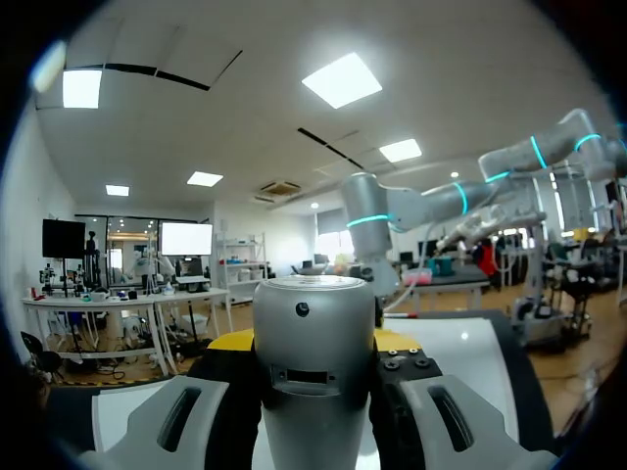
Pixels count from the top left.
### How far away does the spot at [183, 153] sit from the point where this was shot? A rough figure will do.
About 2.4 meters

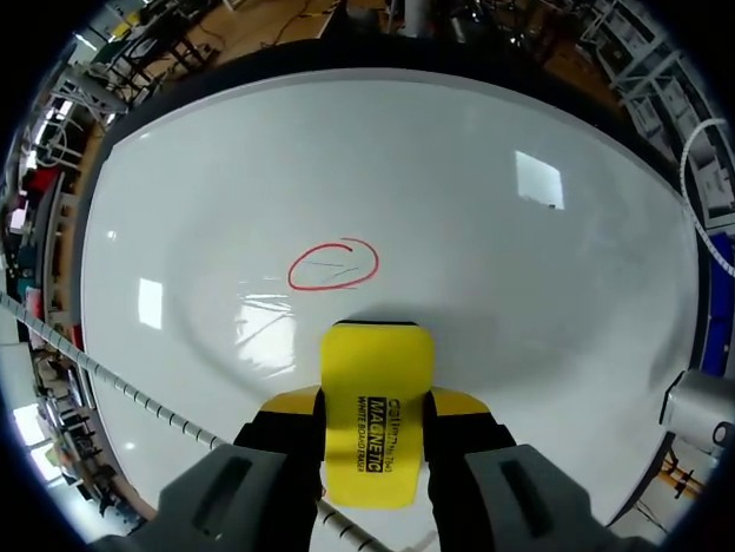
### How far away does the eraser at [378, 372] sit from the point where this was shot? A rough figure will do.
About 0.1 meters

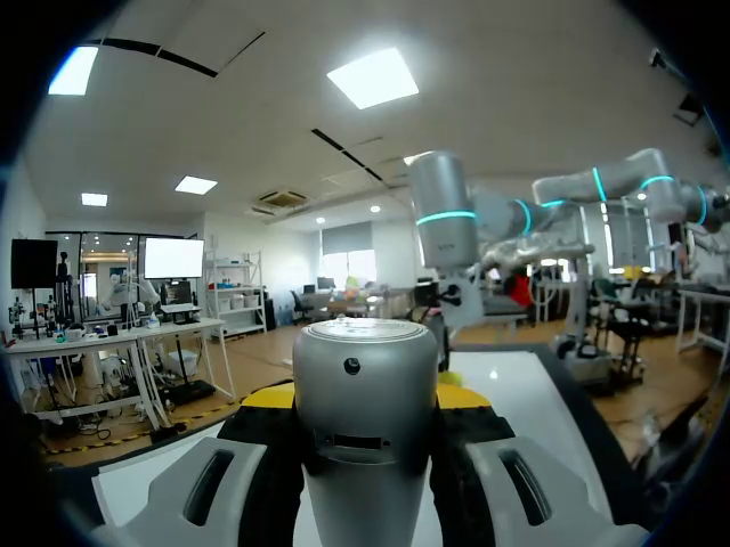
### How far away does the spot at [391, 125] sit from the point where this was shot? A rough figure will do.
About 2.2 meters

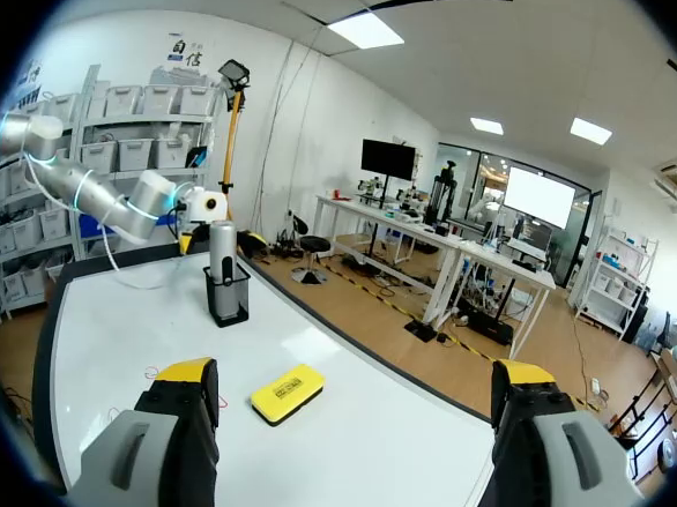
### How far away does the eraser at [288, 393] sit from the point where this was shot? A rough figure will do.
About 0.3 meters

